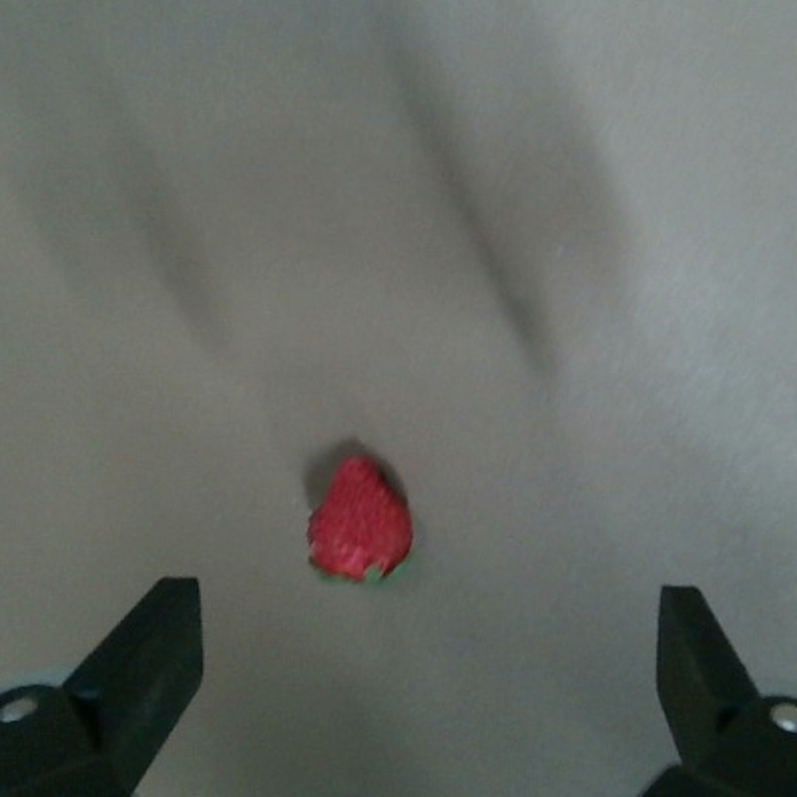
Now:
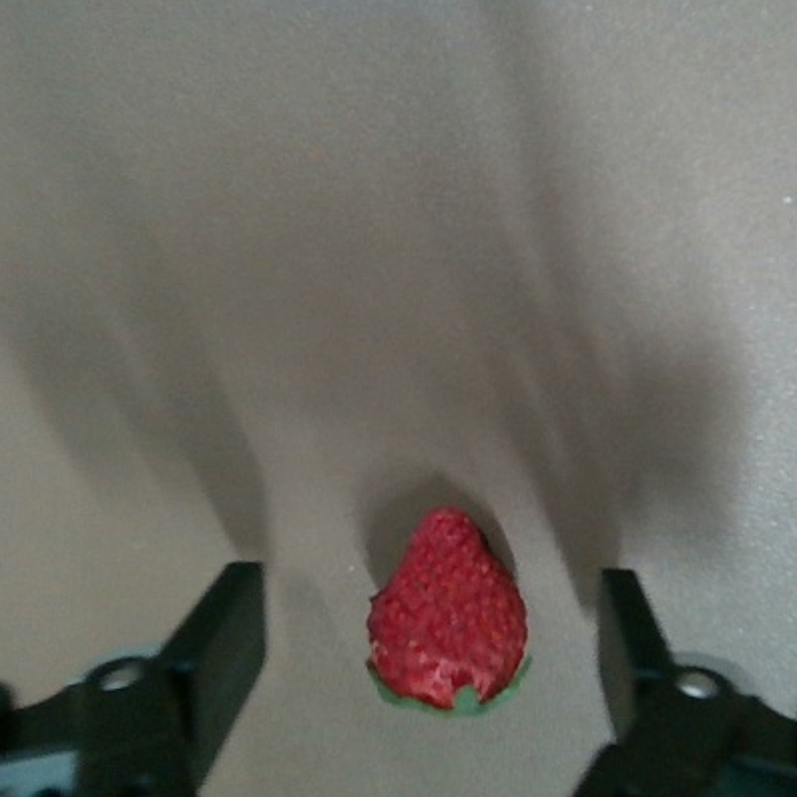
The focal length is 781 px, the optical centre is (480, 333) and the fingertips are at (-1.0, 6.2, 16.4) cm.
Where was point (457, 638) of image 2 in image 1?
[365, 537]
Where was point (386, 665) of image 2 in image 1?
[320, 556]
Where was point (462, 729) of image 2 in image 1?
[373, 596]
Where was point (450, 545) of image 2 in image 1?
[359, 480]
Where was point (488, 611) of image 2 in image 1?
[384, 519]
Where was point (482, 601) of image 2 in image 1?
[380, 513]
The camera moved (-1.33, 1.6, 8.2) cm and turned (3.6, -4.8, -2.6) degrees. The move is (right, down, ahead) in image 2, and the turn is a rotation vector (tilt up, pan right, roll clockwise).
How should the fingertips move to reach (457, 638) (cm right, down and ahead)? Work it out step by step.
In image 1: (365, 537)
Lens distortion: small
Corrected for the turn = (365, 537) rotated by (-3.6, 4.8, 2.6) degrees = (419, 584)
Shift in y = 584 − 638 = -54 px
Pixels from centre = 584 − 333 = 251 px
Depth = (focal length × move down − pixels from centre × move ahead) ÷ shift = (781 × 1.6 − 251 × 8.2) ÷ (-54) = (1249.6 − 2058.2) ÷ (-54) = -808.6 ÷ (-54) = 15.0 cm
Right of the camera = (x − centre x) × depth ÷ focal length = (457 − 480) × 15.0 ÷ 781 = -0.4 cm
Down from the camera = (y − centre y) × depth ÷ focal length = (638 − 333) × 15.0 ÷ 781 = 5.9 cm
Offset = (right, down, depth) − fingertips = (-0.4, 5.9, 15.0) − (-1.0, 6.2, 16.4) = (0.6, -0.3, -1.4) cm
Is that point where the fingertips would close? yes
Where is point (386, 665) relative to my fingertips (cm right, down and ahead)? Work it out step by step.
In image 1: (320, 556)
Lens distortion: small
Corrected for the turn = (320, 556) rotated by (-3.6, 4.8, 2.6) degrees = (374, 600)
Shift in y = 600 − 665 = -65 px
Pixels from centre = 600 − 333 = 267 px
Depth = (focal length × move down − pixels from centre × move ahead) ÷ shift = (781 × 1.6 − 267 × 8.2) ÷ (-65) = (1249.6 − 2189.4) ÷ (-65) = -939.8 ÷ (-65) = 14.5 cm
Right of the camera = (x − centre x) × depth ÷ focal length = (386 − 480) × 14.5 ÷ 781 = -1.7 cm
Down from the camera = (y − centre y) × depth ÷ focal length = (665 − 333) × 14.5 ÷ 781 = 6.2 cm
Offset = (right, down, depth) − fingertips = (-1.7, 6.2, 14.5) − (-1.0, 6.2, 16.4) = (-0.7, 0.0, -1.9) cm
Is that point where the fingertips would close? yes
